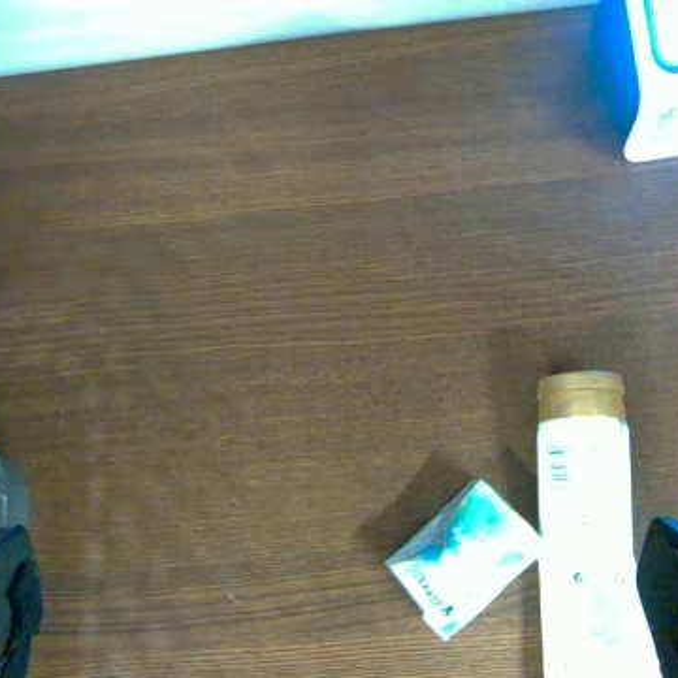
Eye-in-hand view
After a horizontal flip of the image, would the small green tissue packet near column 473, row 548 sit on the left side of the tan cap near column 577, row 394? -> no
Which sits closer to the frame's right border: the tan cap near column 577, row 394 or the small green tissue packet near column 473, row 548? -> the tan cap
